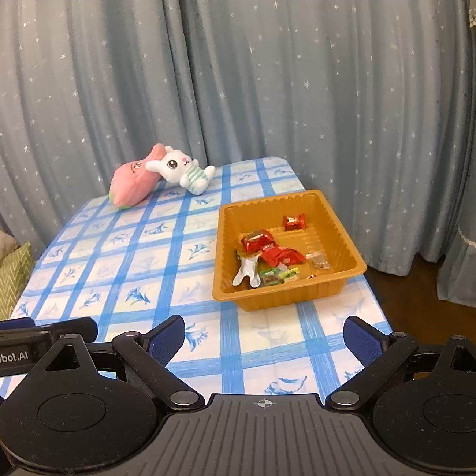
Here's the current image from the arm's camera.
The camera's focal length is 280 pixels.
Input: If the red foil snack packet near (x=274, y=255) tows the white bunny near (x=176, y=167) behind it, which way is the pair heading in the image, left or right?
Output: right
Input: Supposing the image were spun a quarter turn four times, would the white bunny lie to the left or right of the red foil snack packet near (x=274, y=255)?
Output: left
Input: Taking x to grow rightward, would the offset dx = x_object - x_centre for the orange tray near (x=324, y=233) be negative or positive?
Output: positive
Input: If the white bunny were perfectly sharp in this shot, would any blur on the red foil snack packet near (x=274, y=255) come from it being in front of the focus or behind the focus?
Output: in front of the focus
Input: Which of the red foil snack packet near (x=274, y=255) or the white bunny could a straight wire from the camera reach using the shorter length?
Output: the red foil snack packet
